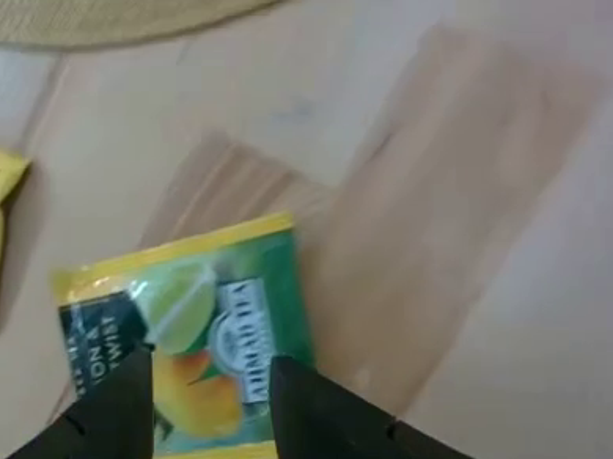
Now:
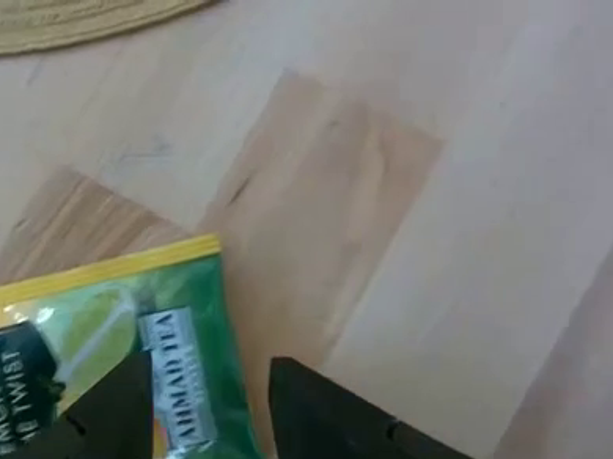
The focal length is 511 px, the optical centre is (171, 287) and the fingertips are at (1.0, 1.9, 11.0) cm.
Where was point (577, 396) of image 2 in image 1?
out of view
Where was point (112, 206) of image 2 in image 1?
[257, 166]
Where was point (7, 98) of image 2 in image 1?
[161, 74]
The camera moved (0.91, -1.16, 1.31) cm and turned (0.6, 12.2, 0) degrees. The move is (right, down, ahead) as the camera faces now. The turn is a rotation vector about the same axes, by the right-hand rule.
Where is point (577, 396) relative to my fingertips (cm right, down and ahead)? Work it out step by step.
In image 1: out of view, so can't triangulate
Depth by eye ≈ 12.3 cm
Right of the camera = (x − centre x) × depth ÷ focal length = (577 − 171) × 12.3 ÷ 511 = 9.8 cm
Down from the camera = (y − centre y) × depth ÷ focal length = (396 − 287) × 12.3 ÷ 511 = 2.6 cm
Offset = (right, down, depth) − fingertips = (9.8, 2.6, 12.3) − (1.0, 1.9, 11.0) = (8.8, 0.7, 1.3) cm
Between the fingers? no
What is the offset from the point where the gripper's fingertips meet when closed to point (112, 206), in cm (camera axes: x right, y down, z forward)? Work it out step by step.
In image 1: (257, 166)
Lens distortion: small
Corrected for the turn = (257, 166) rotated by (-0.6, -12.2, 0) degrees = (147, 173)
Shift in x = 147 − 112 = 35 px
Pixels from centre = 147 − 171 = -24 px
Depth = (focal length × move right − pixels from centre × move ahead) ÷ shift = (511 × 0.91 − (-24) × 1.31) ÷ 35 = (465.01 − (-31.44)) ÷ 35 = 496.45 ÷ 35 = 14.2 cm
Right of the camera = (x − centre x) × depth ÷ focal length = (112 − 171) × 14.2 ÷ 511 = -1.6 cm
Down from the camera = (y − centre y) × depth ÷ focal length = (206 − 287) × 14.2 ÷ 511 = -2.3 cm
Offset = (right, down, depth) − fingertips = (-1.6, -2.3, 14.2) − (1.0, 1.9, 11.0) = (-2.6, -4.2, 3.2) cm
Between the fingers? no
